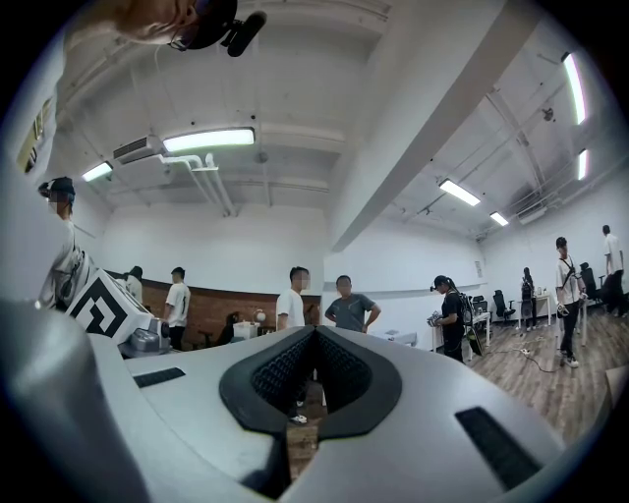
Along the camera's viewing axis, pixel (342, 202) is 1788mm out.
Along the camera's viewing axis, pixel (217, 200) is 1875mm out.
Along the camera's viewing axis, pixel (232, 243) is 2170mm out.
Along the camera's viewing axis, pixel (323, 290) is 2235mm out.
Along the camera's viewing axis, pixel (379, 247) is 2688mm out.
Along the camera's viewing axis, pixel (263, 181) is 1926mm out.
